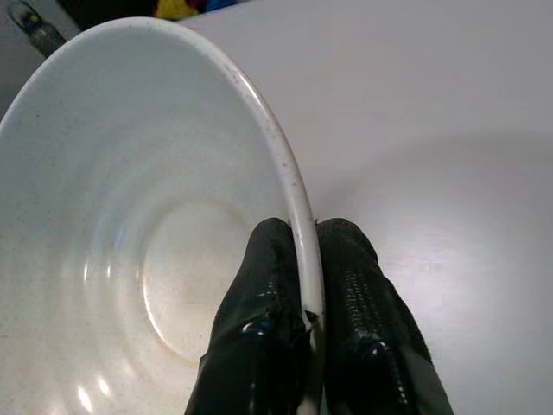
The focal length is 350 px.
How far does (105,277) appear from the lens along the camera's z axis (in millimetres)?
155

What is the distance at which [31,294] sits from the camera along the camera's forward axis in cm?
15.3

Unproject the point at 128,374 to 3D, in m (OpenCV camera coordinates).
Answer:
(-0.062, 0.071, 0.146)

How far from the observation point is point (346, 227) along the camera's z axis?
79 mm

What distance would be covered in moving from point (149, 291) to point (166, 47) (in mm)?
99

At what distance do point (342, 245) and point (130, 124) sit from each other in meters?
0.104

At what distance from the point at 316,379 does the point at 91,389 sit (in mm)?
126

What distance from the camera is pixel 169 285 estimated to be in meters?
0.147

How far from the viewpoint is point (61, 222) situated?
0.156 meters

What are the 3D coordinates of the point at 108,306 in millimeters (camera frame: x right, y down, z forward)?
(-73, 45, 152)

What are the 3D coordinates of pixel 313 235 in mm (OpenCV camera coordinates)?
(7, 6, 70)

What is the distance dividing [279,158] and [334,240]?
0.83 inches

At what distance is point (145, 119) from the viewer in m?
0.135

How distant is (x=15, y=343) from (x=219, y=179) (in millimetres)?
114

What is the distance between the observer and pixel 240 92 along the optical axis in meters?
0.079

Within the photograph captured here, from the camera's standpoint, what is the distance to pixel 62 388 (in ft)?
0.477

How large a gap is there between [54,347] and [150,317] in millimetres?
44

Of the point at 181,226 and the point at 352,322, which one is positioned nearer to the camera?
the point at 352,322

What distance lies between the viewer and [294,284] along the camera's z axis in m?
0.068

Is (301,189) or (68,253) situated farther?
(68,253)
